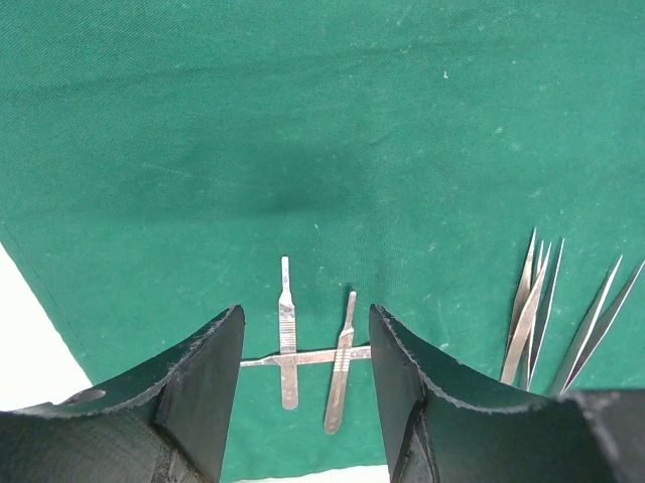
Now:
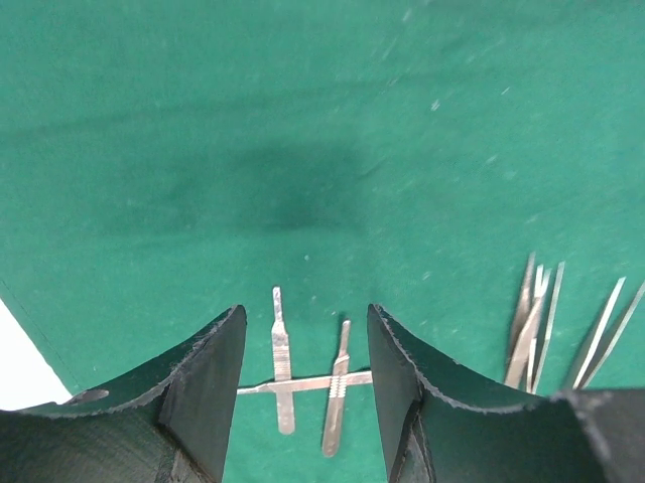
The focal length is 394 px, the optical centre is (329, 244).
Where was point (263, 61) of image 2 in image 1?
[281, 25]
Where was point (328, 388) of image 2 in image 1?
[332, 362]
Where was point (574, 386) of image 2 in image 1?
[573, 367]
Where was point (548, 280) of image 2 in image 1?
[549, 256]
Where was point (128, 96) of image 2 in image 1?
[148, 56]
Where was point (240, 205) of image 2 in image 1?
[253, 171]
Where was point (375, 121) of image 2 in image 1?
[387, 88]
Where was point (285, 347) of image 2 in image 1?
[291, 319]
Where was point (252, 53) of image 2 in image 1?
[270, 17]
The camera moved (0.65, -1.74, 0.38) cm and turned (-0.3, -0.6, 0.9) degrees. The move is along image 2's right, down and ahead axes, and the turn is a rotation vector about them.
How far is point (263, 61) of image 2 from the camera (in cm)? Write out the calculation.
Match in image 1: (281, 25)
Lens distortion: small
Corrected for the turn = (281, 25) rotated by (0.3, 0.6, -0.9) degrees = (282, 23)
Shift in y = 23 - 61 = -38 px
Pixels from centre = 23 - 244 = -221 px
Depth = (focal length * move down - pixels from centre * move ahead) / shift = (394 * (-1.74) - (-221) * 0.38) / (-38) = (-685.56 - (-83.98)) / (-38) = -601.58 / (-38) = 15.8 cm
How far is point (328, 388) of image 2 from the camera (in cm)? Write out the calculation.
Match in image 1: (332, 362)
Lens distortion: small
Corrected for the turn = (332, 362) rotated by (0.3, 0.6, -0.9) degrees = (338, 360)
Shift in y = 360 - 388 = -28 px
Pixels from centre = 360 - 244 = 116 px
Depth = (focal length * move down - pixels from centre * move ahead) / shift = (394 * (-1.74) - 116 * 0.38) / (-28) = (-685.56 - 44.08) / (-28) = -729.64 / (-28) = 26.1 cm
